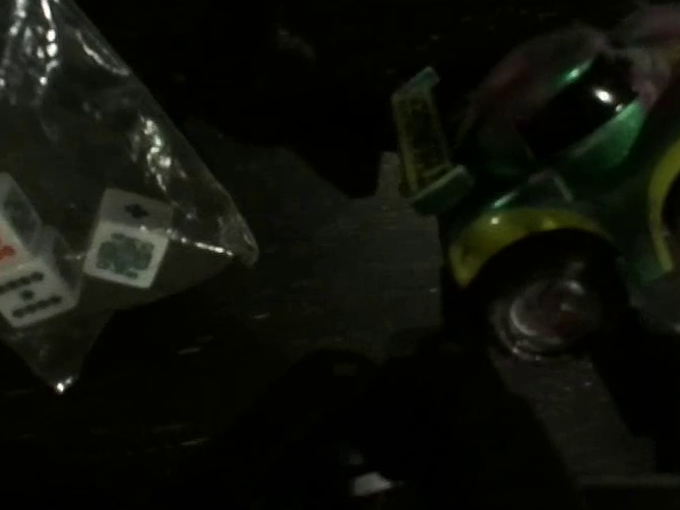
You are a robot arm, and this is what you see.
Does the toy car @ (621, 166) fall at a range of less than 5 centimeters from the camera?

No.

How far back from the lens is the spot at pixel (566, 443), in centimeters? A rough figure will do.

27 centimeters.

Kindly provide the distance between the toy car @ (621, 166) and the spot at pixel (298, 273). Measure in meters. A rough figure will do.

0.10 meters.

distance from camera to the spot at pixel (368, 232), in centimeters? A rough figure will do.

20 centimeters.

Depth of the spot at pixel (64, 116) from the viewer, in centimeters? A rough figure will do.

16 centimeters.

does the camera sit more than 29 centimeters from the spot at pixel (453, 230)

No.

